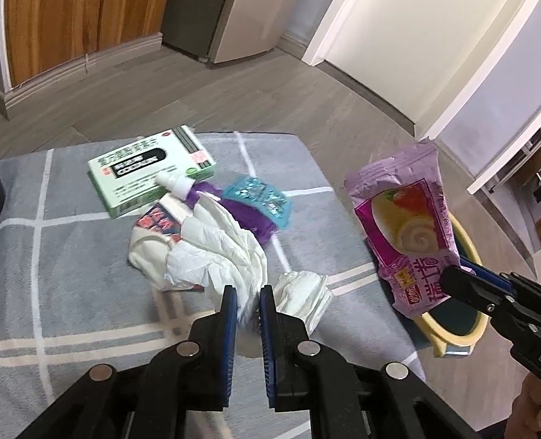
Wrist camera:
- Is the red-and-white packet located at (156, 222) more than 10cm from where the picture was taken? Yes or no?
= Yes.
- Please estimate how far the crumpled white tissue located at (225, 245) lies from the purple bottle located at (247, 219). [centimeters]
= 12.0
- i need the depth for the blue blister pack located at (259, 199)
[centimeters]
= 26.9
